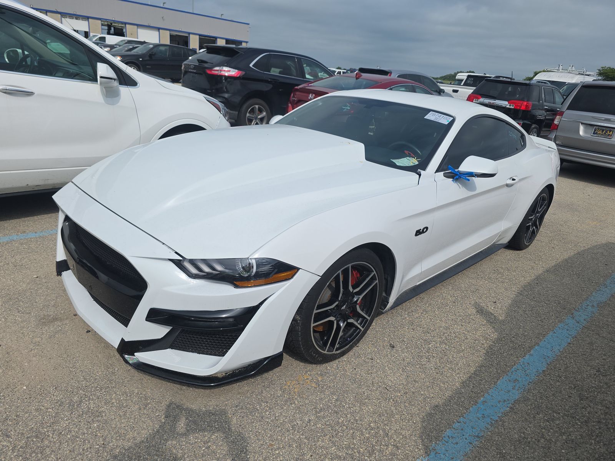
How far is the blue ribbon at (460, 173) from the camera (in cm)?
244.9
